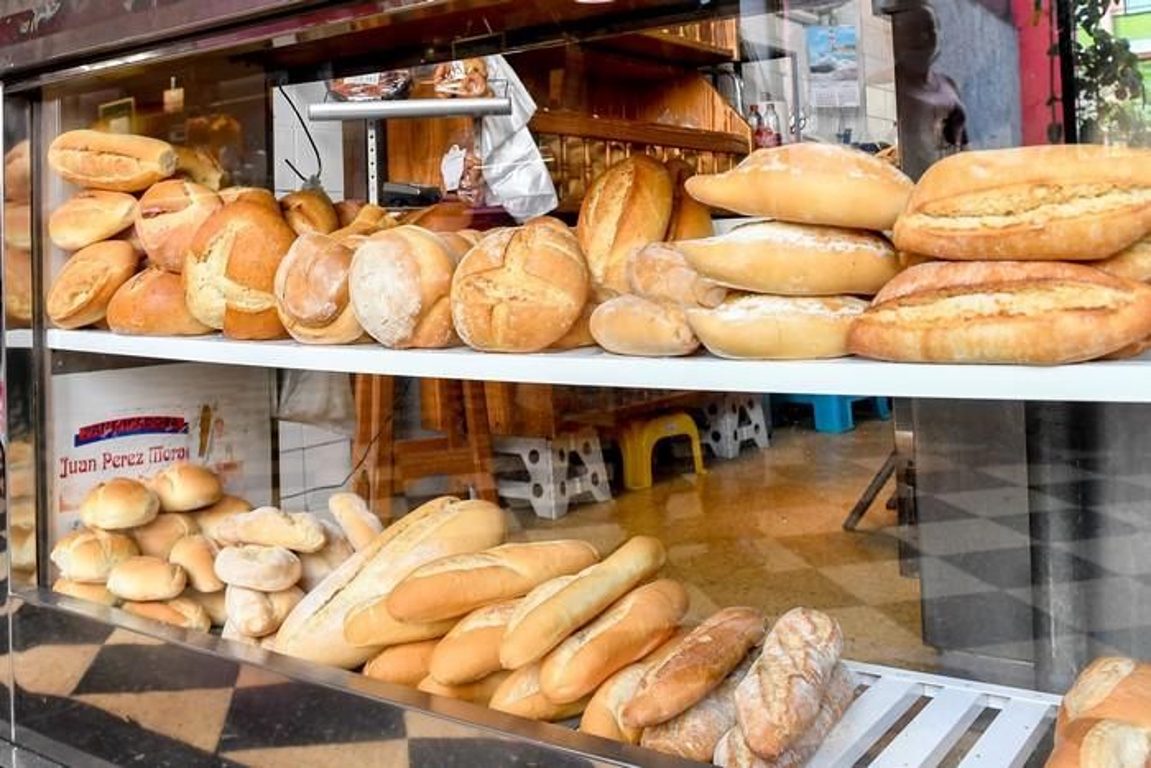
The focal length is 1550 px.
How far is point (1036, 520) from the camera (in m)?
2.55
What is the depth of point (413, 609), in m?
2.65
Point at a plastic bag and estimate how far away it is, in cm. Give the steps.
Position in the image: (513, 152)
Edges: (499, 56), (525, 219)
Apparent size = √((525 − 499)² + (219 − 56)²) = 165 px
True size ≈ 31.0 cm
Depth = focal length × true size ÷ apparent size = 1550 × 31.0 ÷ 165 = 291.2 cm
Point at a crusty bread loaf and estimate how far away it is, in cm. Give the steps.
Position in the image: (809, 186)
Edges: (686, 181), (910, 191)
Apparent size = √((910 − 686)² + (191 − 181)²) = 224 px
True size ≈ 33.6 cm
Depth = focal length × true size ÷ apparent size = 1550 × 33.6 ÷ 224 = 232.5 cm
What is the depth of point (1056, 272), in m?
2.14
